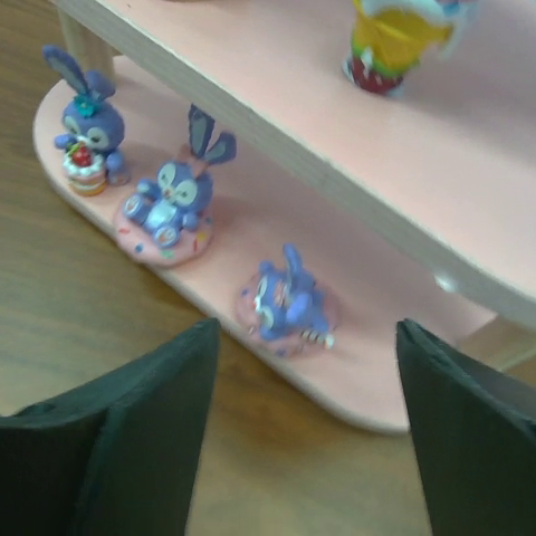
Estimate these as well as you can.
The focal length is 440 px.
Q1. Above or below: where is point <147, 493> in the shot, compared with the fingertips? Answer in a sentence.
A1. In the shot, point <147, 493> is below the fingertips.

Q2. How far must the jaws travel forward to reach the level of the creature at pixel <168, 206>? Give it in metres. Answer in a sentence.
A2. The remaining forward travel before the fingers are even with the creature at pixel <168, 206> is 0.126 m.

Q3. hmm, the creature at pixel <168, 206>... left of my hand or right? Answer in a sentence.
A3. In the photo, the creature at pixel <168, 206> is found to the left of the gripper.

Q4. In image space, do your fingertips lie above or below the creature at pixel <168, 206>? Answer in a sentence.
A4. In the shot, the fingertips are below the creature at pixel <168, 206>.

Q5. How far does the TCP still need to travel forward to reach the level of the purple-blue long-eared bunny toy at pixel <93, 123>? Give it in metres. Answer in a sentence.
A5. The along-axis distance from the fingertips to the purple-blue long-eared bunny toy at pixel <93, 123> works out to 0.158 m.

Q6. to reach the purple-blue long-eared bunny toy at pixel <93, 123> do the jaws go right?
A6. No

